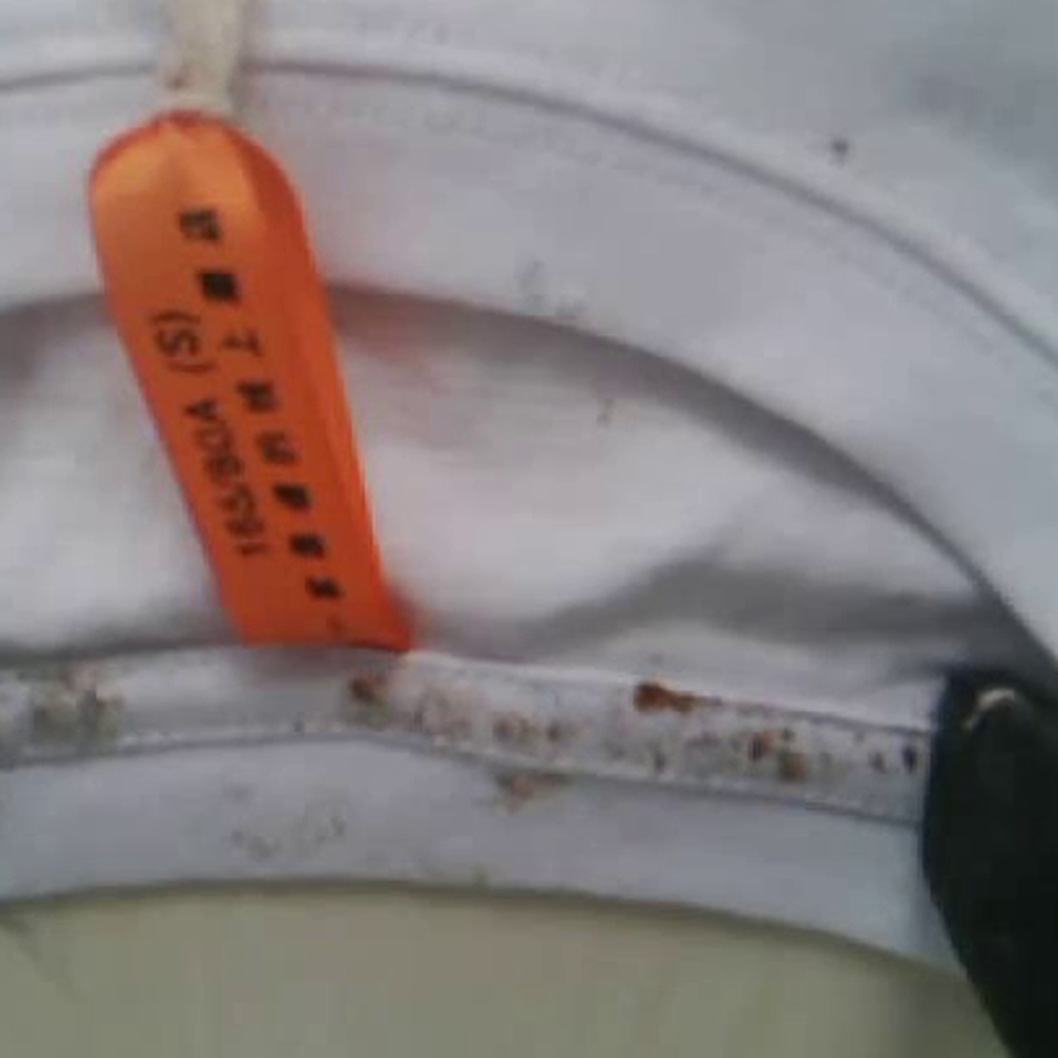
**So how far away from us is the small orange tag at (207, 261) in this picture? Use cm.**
8.6

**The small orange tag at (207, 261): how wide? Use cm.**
1.4

